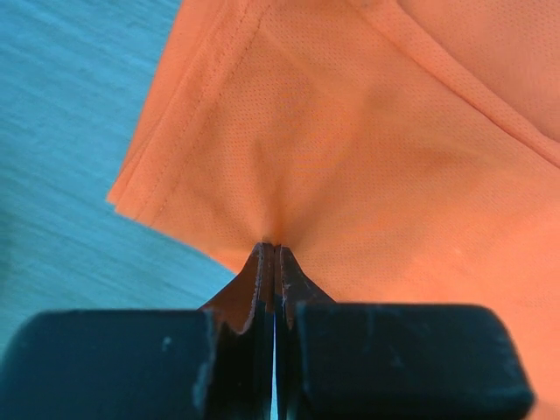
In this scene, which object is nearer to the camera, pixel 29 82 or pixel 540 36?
pixel 540 36

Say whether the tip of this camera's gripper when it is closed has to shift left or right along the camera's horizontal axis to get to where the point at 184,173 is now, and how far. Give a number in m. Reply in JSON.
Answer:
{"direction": "left", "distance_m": 0.038}

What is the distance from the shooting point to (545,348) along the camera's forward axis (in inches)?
6.32

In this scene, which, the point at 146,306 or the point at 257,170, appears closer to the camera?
the point at 257,170

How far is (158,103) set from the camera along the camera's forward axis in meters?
0.14

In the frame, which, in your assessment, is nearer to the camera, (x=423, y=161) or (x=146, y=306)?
(x=423, y=161)

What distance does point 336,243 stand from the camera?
6.01 inches

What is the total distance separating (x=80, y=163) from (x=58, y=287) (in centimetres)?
7.8

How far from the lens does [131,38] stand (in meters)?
0.13

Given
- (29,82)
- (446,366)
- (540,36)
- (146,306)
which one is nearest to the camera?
(446,366)

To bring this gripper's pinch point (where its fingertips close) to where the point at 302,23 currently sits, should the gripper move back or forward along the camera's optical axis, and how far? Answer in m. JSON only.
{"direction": "back", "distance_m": 0.028}

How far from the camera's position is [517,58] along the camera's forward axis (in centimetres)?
11.9

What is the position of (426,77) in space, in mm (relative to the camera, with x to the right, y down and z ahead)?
(53, -49, 124)

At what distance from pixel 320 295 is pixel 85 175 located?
130mm

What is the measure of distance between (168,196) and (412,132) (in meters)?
0.10

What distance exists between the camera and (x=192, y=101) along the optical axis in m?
0.14

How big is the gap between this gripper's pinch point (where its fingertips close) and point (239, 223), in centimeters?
2.0

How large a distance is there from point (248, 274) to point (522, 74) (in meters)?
0.12

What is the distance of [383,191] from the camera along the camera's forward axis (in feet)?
0.46

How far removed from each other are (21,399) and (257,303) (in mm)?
57

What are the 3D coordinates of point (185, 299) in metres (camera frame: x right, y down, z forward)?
(-0.050, 0.046, 0.180)

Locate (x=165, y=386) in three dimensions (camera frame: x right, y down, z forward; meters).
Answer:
(-0.010, 0.015, 0.030)

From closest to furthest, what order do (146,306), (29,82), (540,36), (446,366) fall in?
(446,366) → (540,36) → (29,82) → (146,306)

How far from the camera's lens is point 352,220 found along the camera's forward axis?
14.8cm

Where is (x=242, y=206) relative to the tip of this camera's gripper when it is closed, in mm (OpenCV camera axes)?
(-13, -21, -1)

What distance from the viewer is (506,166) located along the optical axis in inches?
5.20

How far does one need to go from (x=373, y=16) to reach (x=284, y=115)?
46mm
